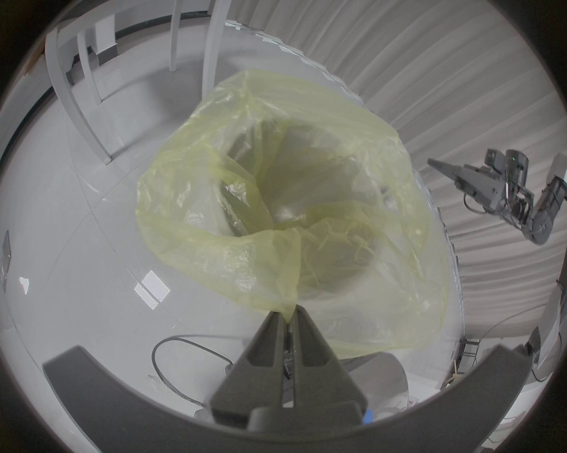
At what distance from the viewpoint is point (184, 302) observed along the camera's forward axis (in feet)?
0.893

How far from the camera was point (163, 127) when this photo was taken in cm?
32.4

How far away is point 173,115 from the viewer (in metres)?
0.341

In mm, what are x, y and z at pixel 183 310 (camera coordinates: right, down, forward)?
(-214, 177, 266)

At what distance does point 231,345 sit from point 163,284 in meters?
0.203

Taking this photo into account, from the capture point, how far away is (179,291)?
27.4 cm

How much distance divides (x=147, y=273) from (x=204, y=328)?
172mm

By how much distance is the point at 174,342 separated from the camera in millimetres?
237

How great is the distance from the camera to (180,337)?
0.809 ft

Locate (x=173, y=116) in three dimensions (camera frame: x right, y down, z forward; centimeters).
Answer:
(-34.0, -34.3, 34.0)

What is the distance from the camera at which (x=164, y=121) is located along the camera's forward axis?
1.073 feet

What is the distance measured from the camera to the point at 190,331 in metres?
0.260

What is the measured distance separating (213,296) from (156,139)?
444 mm

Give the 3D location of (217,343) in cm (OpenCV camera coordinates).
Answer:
(-14.7, 25.7, 27.4)

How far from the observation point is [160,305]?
0.814ft

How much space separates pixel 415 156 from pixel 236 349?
1.507 metres
